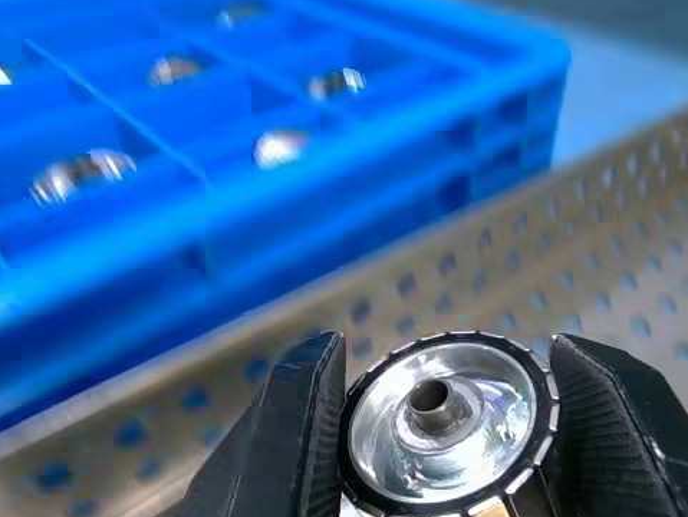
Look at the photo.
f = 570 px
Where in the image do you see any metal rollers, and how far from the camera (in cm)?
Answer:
(447,441), 7.7 cm
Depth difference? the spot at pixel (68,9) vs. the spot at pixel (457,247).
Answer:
Approx. 13.2 cm
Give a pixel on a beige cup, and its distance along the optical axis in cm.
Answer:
Not in the image
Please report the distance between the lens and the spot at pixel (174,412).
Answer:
Approx. 12.2 cm
